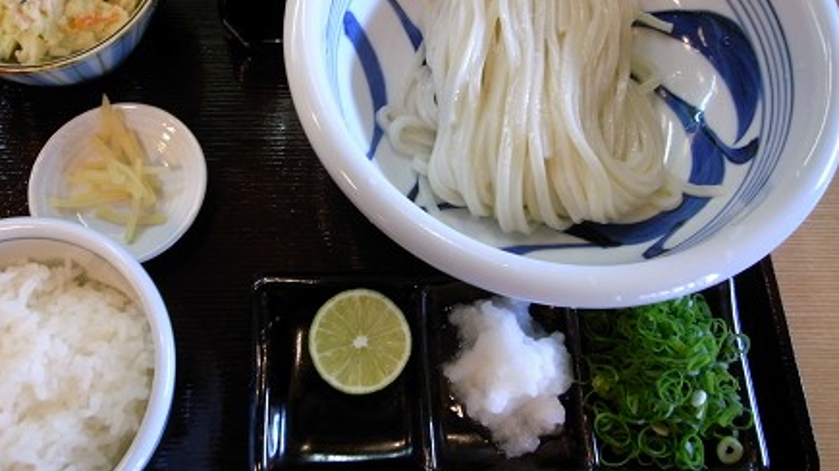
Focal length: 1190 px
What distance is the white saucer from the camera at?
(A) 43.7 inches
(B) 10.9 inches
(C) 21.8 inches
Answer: (C)
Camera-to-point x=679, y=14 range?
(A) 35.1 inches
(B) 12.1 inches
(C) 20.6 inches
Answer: (C)
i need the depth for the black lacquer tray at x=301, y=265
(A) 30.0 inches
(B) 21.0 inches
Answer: (B)
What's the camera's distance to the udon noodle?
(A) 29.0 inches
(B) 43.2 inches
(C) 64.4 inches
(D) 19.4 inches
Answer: (D)
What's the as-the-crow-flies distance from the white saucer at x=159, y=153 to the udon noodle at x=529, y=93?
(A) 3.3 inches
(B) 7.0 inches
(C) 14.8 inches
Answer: (B)
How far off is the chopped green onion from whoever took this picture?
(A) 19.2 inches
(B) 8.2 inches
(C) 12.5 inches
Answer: (A)
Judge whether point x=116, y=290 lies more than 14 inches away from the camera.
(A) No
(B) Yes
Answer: (B)
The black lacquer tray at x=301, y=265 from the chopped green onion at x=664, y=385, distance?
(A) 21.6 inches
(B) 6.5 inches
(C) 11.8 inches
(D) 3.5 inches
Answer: (B)
